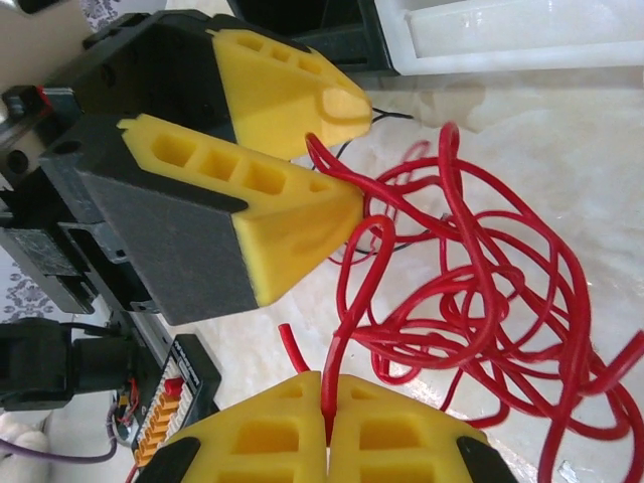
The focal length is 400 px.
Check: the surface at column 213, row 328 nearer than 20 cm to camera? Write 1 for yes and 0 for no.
0
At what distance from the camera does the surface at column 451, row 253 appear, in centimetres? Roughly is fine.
20 cm.
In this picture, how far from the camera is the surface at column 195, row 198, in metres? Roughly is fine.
0.09 m.
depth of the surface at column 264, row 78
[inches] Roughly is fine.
6 in.
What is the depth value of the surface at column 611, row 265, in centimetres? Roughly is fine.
15 cm.
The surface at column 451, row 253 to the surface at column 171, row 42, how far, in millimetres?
155 mm.
